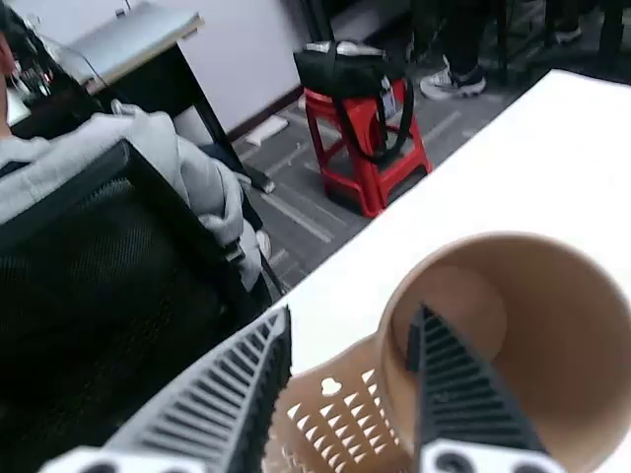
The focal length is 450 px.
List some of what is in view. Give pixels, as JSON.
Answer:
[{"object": "paper cup", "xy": [532, 326]}]

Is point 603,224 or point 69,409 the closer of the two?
point 603,224

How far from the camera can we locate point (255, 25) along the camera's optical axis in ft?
6.613

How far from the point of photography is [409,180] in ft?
5.447

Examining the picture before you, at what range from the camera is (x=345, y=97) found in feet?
4.302

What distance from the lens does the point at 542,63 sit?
1920 mm

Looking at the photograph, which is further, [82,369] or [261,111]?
[261,111]

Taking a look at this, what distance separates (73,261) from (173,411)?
0.530 meters

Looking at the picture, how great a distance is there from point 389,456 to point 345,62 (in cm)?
114.0

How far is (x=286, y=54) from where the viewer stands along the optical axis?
7.124 feet

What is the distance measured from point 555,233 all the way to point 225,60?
186.4 centimetres

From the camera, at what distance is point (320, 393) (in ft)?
0.831

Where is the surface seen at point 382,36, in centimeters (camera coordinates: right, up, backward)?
(41.0, 105.1, -242.2)

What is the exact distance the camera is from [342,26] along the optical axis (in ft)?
7.343

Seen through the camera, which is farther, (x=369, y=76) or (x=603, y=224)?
(x=369, y=76)

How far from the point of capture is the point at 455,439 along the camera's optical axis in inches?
3.23

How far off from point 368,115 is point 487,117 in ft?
2.321

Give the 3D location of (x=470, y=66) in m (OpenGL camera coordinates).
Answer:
(0.727, 0.730, -1.985)
